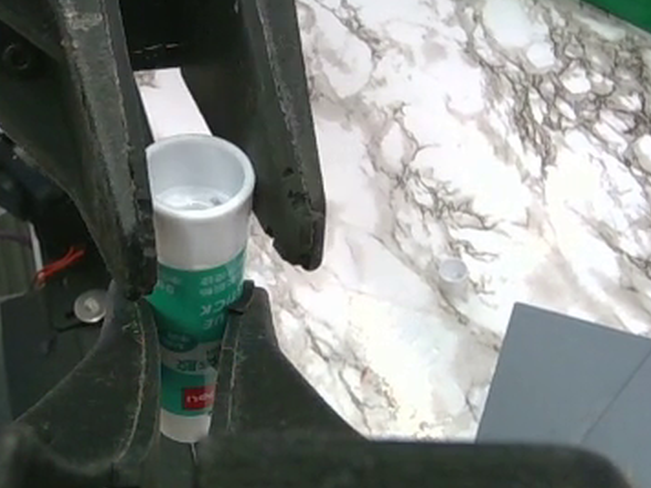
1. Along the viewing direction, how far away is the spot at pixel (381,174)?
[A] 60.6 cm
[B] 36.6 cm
A
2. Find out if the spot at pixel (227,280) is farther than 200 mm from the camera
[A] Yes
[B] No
B
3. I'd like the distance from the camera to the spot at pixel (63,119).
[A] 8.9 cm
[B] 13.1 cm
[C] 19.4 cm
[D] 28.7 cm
B
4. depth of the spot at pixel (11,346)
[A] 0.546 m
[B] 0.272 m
A
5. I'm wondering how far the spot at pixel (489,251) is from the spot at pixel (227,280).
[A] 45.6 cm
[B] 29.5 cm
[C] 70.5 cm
A
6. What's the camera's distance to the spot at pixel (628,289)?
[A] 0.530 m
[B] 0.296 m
A
